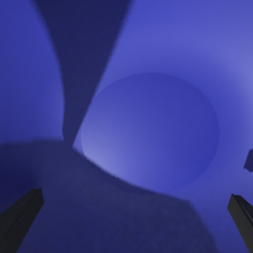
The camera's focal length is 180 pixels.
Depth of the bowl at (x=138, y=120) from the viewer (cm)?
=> 9.3 centimeters
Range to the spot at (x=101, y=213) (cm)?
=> 11.4 centimeters
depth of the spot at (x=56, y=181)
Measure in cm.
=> 10.5 centimeters
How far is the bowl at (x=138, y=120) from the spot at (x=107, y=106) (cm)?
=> 1.8 centimeters
